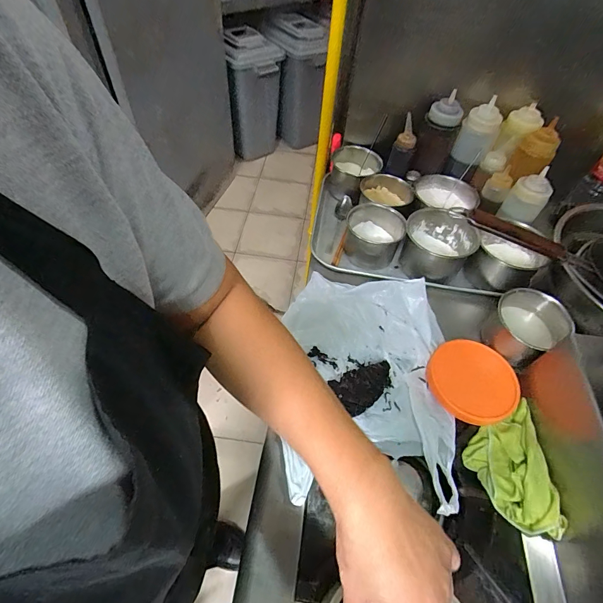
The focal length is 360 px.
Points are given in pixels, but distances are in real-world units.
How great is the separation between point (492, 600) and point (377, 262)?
536mm

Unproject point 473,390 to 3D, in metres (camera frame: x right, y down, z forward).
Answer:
(0.274, 0.142, 0.574)

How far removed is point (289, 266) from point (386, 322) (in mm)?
1128

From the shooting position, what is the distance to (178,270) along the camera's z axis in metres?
0.27

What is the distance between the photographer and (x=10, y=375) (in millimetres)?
154

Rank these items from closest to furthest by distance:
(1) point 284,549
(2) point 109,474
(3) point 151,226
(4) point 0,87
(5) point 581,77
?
(4) point 0,87 → (2) point 109,474 → (3) point 151,226 → (1) point 284,549 → (5) point 581,77

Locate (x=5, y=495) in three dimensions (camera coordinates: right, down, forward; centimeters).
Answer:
(-13.7, 9.0, 16.7)

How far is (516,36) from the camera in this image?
0.59m

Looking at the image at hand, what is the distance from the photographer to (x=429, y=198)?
0.82 meters

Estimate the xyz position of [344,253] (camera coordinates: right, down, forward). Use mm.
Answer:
(91, -101, 758)

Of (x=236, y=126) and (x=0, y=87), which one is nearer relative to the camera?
(x=0, y=87)

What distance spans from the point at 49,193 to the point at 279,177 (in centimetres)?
196.9

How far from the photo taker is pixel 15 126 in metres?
0.15

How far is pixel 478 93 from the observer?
77.8 centimetres

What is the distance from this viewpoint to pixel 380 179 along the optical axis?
31.68 inches

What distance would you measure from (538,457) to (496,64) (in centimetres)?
68.3

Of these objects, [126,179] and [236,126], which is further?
[236,126]

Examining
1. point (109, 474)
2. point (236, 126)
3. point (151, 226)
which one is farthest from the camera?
point (236, 126)

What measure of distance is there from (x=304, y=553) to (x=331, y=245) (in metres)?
0.54

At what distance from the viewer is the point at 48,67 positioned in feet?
0.55

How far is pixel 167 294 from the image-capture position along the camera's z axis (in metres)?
0.27

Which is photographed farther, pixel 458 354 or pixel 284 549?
pixel 458 354

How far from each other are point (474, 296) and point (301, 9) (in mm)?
1560
